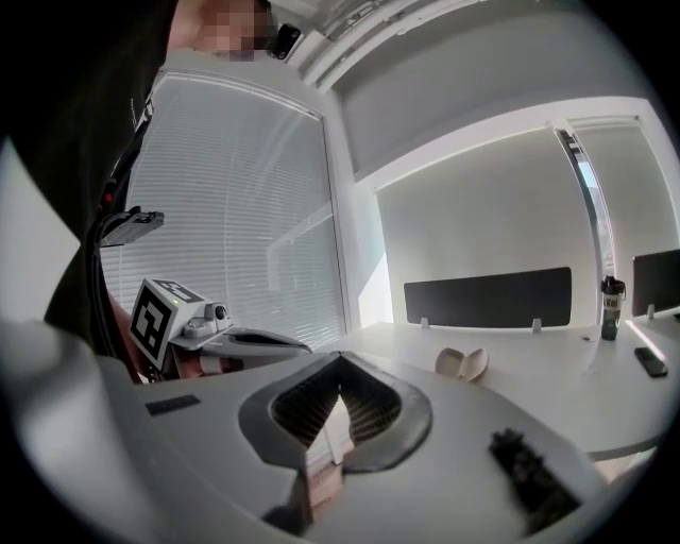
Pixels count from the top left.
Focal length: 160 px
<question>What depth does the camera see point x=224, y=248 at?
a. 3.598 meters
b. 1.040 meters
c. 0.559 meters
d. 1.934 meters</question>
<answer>c</answer>
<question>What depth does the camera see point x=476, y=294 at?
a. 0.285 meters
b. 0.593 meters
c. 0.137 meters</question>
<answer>b</answer>
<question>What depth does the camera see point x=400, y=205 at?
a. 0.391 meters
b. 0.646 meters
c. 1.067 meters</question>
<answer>c</answer>
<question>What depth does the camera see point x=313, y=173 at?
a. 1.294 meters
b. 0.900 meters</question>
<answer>b</answer>
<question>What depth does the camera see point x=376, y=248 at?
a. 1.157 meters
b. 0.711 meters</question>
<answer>a</answer>
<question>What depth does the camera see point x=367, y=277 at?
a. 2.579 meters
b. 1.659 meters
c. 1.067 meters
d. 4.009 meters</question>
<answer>c</answer>
